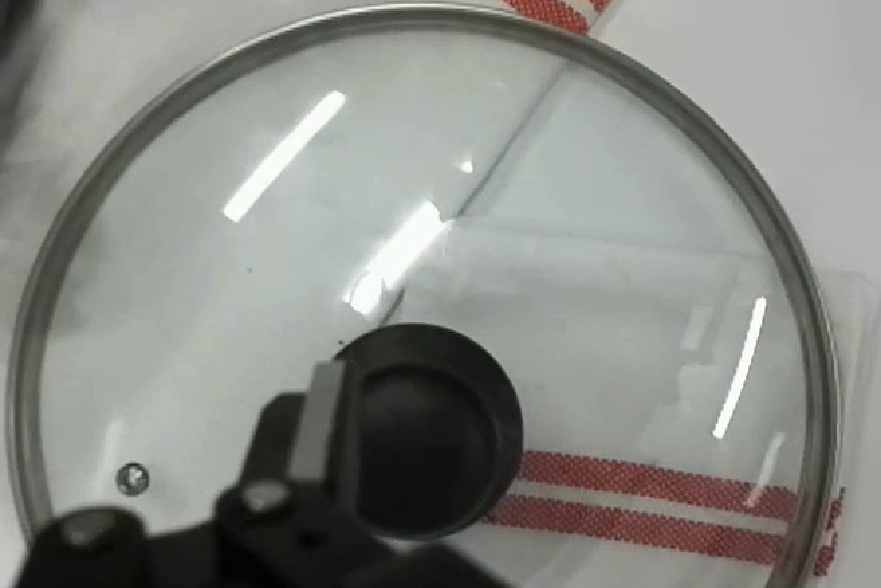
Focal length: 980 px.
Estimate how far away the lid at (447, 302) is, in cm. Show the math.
Actual size ≈ 24.4 cm
Opposite edges: (50, 233), (834, 370)
Size in the image = √((834 - 50)² + (370 - 233)²) = 796 px
Depth = focal length · actual size / size in the image = 980 · 24.4 / 796 = 30.0 cm
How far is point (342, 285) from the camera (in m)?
0.306
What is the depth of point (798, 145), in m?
0.307
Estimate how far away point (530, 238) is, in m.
0.306
